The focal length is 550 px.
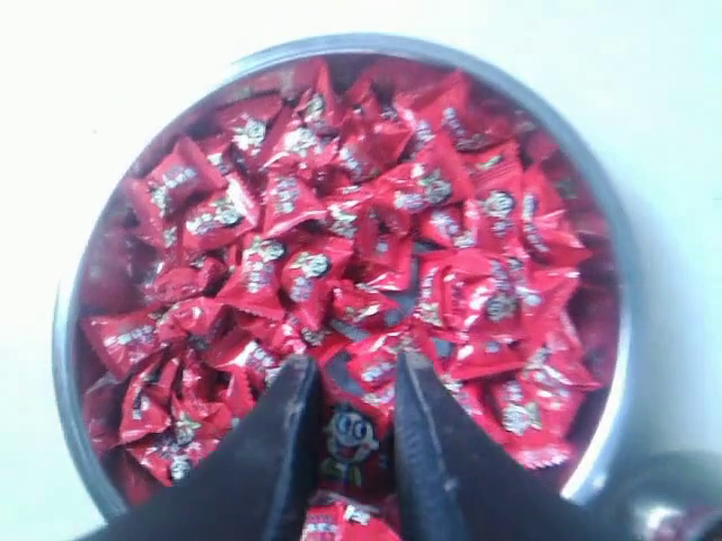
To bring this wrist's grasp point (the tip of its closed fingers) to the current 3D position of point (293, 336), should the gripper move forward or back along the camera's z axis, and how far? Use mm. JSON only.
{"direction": "forward", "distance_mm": 116}

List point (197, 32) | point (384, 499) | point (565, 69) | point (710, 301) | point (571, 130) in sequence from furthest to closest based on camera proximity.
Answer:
point (197, 32) → point (565, 69) → point (710, 301) → point (571, 130) → point (384, 499)

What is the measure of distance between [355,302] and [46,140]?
0.608 feet

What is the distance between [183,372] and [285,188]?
0.090 m

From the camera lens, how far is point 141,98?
284 millimetres

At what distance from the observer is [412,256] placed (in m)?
0.243

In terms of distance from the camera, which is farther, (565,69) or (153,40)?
(153,40)

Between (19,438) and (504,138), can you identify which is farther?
(19,438)

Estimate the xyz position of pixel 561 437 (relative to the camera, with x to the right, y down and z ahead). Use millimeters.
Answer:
(77, 72, 213)

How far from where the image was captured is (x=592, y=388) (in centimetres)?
20.9

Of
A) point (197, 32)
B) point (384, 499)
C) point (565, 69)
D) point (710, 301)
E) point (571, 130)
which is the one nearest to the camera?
point (384, 499)

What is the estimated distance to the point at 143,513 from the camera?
0.063m

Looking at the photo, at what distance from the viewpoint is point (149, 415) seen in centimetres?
22.6

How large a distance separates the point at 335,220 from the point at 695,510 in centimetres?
15.9

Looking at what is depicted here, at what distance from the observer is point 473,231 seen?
23.2 cm

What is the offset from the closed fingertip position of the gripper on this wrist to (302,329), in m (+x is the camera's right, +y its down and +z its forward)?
(-0.024, 0.003, 0.118)

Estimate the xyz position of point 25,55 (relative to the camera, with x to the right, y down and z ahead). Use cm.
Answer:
(-17.5, -10.0, 29.4)

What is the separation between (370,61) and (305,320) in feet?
0.374

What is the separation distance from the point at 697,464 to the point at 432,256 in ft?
0.405

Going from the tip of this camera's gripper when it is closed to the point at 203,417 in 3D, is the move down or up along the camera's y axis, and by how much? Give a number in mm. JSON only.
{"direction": "down", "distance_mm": 36}

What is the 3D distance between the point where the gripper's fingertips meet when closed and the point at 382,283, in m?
0.120

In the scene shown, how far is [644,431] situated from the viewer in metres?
0.236

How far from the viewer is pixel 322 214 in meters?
0.228

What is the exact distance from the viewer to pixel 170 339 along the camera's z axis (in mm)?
228

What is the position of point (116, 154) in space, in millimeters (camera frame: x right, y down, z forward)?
(-122, -46, 281)

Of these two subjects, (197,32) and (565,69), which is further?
(197,32)
